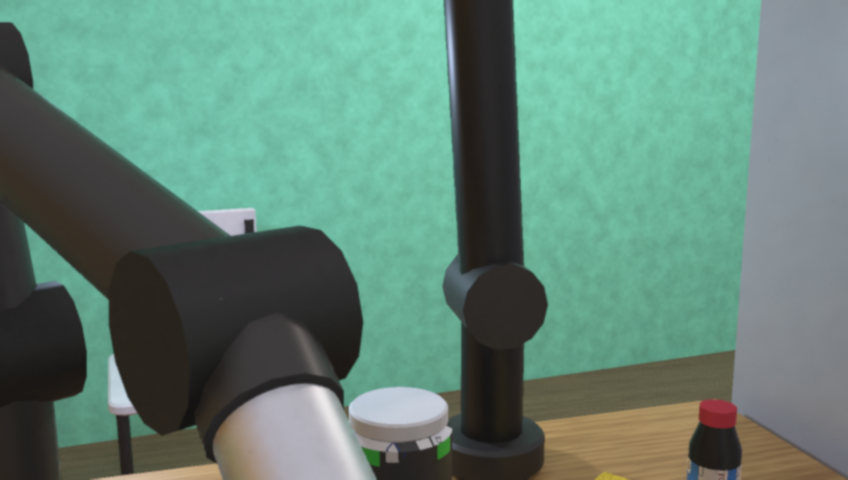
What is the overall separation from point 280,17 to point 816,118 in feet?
7.286

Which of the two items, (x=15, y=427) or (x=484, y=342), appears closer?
(x=15, y=427)

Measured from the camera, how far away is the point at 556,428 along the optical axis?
0.940 metres

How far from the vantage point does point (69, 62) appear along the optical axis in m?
2.619

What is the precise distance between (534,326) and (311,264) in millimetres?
389

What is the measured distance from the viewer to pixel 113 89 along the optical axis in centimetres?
267.8

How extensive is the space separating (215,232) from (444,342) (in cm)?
282.4

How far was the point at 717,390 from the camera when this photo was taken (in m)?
3.302

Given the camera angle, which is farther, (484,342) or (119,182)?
(484,342)

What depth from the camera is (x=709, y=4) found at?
3.386m

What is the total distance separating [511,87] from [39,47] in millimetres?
2258

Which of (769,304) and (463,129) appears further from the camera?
(769,304)

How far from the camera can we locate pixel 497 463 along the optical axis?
804 mm

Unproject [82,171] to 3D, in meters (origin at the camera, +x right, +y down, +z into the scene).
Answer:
(-0.205, -0.041, 0.504)

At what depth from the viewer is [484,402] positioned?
81.7 cm

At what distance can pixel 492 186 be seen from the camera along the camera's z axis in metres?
0.772

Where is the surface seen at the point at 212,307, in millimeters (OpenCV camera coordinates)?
(-101, 32, 402)

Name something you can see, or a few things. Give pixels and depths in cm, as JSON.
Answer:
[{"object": "jar", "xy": [404, 433], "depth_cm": 63.2}]
